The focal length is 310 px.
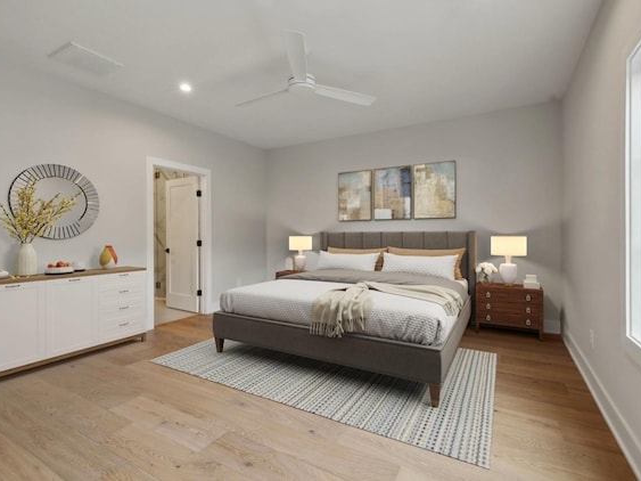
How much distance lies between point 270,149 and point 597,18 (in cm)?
457

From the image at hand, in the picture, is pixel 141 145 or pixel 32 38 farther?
pixel 141 145

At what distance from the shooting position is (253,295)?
2858 millimetres

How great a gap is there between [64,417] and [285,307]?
156 centimetres

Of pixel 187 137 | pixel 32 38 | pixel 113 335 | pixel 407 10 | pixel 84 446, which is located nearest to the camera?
pixel 84 446

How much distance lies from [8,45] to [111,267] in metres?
2.05

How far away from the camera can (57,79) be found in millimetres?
3131

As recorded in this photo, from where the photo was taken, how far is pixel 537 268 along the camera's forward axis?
356cm

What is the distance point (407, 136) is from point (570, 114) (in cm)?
190

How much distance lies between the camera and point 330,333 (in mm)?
2362

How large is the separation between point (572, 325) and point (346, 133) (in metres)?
3.72

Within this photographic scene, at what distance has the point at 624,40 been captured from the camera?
1566 mm

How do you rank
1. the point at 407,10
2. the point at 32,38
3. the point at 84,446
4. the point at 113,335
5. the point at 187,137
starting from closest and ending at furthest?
the point at 84,446 < the point at 407,10 < the point at 32,38 < the point at 113,335 < the point at 187,137

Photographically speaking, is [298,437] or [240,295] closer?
[298,437]

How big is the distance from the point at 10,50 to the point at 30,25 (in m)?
0.56

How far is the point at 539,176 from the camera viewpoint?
3.53 m

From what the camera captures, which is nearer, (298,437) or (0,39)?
(298,437)

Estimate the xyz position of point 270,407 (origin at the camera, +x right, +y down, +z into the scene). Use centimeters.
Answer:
(-33, 113, 208)

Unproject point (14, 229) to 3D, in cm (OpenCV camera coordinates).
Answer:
(-267, -10, 281)

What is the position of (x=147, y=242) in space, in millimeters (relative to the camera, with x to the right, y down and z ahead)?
(-2116, 21, 3867)

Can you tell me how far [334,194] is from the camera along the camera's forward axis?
16.2 feet

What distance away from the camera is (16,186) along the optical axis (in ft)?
9.42

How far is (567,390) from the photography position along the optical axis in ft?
7.08
